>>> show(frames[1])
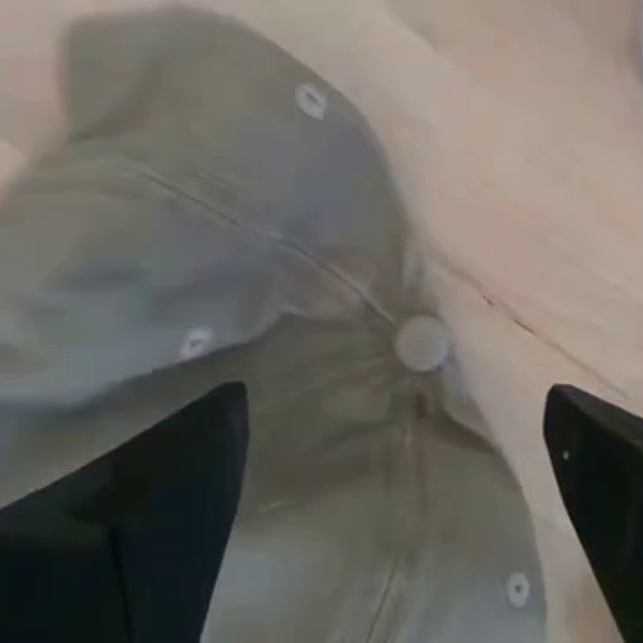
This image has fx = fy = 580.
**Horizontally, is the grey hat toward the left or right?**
left

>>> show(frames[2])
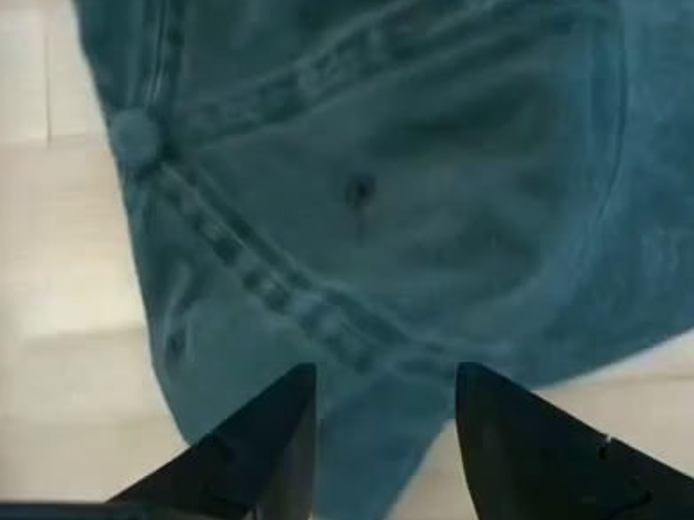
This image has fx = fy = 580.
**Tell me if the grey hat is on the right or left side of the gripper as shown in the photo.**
right

